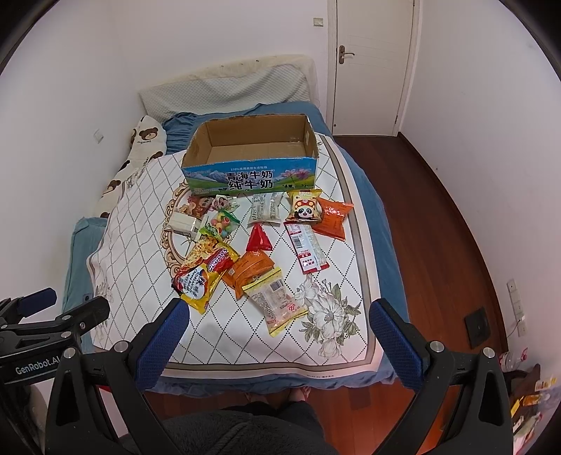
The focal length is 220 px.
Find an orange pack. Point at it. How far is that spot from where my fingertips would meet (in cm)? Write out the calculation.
Where the fingertips would meet: pixel (279, 295), depth: about 12.9 cm
Orange pack: pixel (333, 212), depth: about 33.9 cm
Ahead = object depth - fingertip depth = 33.9 - 12.9 = 21.0 cm
Right of the fingertips: about 8.9 cm
Down from the fingertips: about -7.4 cm
Distance = sqrt(ahead^2 + right^2 + down^2) = sqrt(21.0^2 + 8.9^2 + (-7.4)^2) = 24.0 cm
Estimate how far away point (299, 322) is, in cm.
29.1
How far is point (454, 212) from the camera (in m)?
1.371
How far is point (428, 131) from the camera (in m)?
1.501
